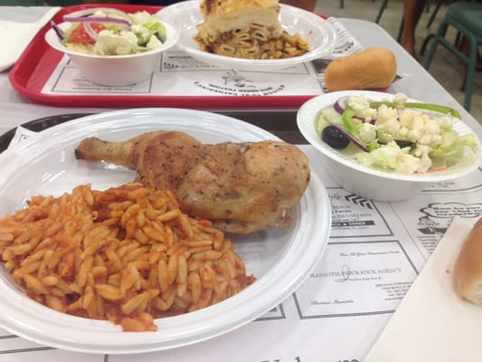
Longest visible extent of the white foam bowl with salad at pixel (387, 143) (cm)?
16.2
